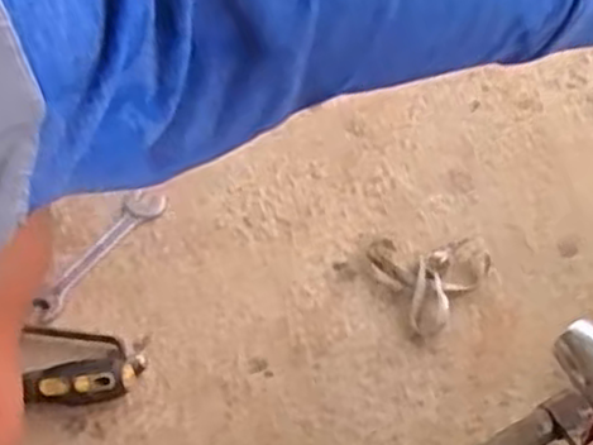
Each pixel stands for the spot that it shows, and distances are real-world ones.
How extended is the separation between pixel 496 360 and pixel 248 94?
467 millimetres

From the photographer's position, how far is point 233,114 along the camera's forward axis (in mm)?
322

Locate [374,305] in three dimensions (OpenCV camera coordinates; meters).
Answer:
(0.065, 0.069, 0.758)

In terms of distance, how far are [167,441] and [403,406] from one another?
7.21 inches

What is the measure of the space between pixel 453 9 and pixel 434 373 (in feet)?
1.475

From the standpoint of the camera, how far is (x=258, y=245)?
81.0 cm

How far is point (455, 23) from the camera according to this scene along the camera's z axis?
0.322 metres

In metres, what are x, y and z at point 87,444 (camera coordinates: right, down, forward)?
(-0.156, 0.169, 0.711)

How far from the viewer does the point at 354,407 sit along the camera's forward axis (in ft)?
2.329

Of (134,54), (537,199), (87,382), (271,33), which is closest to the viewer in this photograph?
(134,54)

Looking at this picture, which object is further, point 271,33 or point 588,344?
point 588,344

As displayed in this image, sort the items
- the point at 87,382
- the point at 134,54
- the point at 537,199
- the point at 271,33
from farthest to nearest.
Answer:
the point at 537,199 > the point at 87,382 > the point at 271,33 > the point at 134,54

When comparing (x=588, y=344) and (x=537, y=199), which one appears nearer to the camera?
(x=588, y=344)

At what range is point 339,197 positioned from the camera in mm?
835

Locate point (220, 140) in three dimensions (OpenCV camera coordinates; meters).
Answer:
(-0.026, -0.028, 0.329)

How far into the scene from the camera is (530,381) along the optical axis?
706 millimetres

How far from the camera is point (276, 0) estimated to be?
11.55 inches

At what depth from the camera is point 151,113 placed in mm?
288

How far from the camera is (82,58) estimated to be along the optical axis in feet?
0.848

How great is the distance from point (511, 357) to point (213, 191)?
1.003ft

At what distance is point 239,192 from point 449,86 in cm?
23.4

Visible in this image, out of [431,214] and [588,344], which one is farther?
[431,214]

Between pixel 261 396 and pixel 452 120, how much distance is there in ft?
1.084
